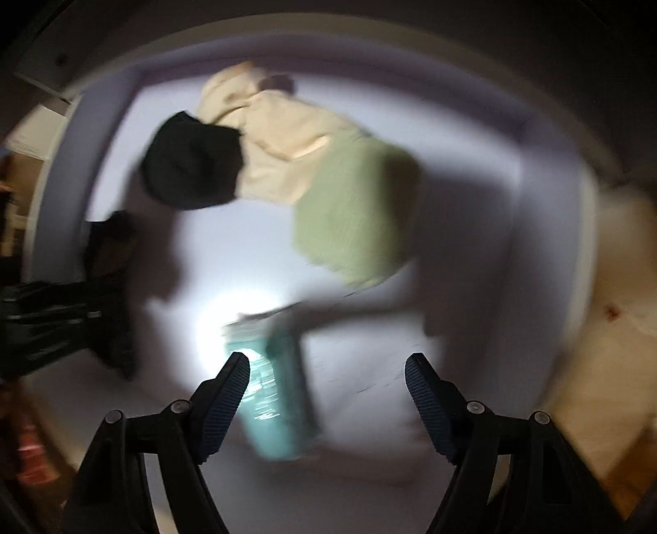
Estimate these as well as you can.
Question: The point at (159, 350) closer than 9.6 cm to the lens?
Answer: Nope.

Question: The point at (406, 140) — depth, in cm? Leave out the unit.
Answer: 16.5

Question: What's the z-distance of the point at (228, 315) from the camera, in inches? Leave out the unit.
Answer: 7.7

